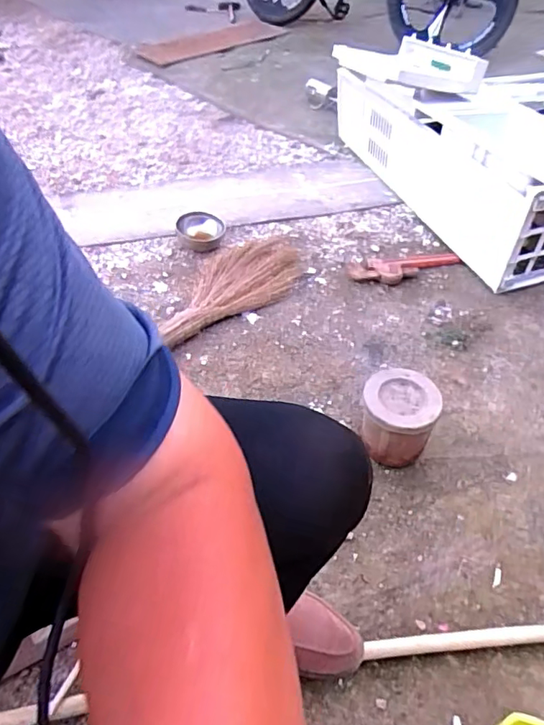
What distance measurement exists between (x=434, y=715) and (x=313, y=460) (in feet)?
1.580

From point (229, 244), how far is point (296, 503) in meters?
1.112

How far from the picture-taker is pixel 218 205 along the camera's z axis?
1542 mm

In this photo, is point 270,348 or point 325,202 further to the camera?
point 325,202

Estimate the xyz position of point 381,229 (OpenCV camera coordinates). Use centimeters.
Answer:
(30.0, -36.8, 144.1)

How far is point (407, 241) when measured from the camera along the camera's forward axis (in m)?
1.408

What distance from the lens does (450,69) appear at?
1369 millimetres

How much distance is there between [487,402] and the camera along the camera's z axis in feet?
3.401

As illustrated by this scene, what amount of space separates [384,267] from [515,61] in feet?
5.123

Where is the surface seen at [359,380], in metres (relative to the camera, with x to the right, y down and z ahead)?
(0.179, 0.035, 1.090)

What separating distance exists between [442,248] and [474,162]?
23.8 cm

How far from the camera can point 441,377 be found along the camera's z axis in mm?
1080

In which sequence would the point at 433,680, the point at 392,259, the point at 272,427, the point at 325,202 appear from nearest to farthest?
the point at 272,427, the point at 433,680, the point at 392,259, the point at 325,202

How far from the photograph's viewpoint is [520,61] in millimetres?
2158

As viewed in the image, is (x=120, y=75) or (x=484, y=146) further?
(x=120, y=75)

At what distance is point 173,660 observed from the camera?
0.181 metres

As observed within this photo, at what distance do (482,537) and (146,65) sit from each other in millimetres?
2544

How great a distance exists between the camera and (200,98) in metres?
2.149

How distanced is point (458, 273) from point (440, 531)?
27.07 inches

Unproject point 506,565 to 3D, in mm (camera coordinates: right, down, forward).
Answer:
(356, 306, 830)

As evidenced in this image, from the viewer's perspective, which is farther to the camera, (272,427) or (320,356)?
(320,356)

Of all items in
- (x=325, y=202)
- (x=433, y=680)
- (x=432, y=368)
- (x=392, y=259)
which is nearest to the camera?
(x=433, y=680)

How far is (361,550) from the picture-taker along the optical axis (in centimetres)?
85.7
